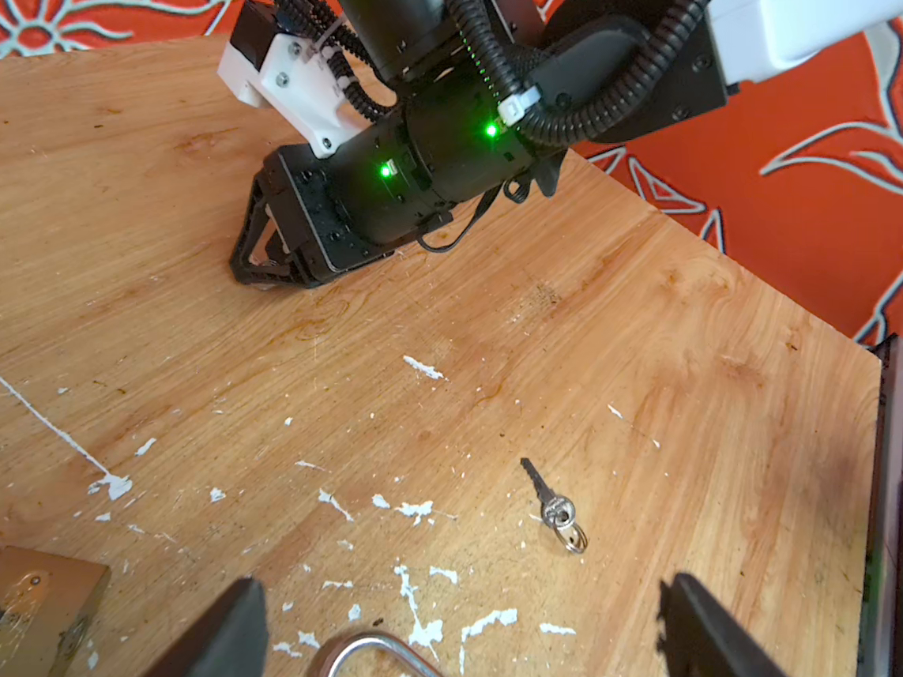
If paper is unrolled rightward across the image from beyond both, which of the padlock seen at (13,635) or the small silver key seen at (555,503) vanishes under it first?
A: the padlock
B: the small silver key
A
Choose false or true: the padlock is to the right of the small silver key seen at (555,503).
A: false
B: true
A
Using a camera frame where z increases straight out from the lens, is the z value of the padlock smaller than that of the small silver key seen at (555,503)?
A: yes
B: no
A
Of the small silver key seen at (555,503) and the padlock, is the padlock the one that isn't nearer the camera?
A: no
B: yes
A
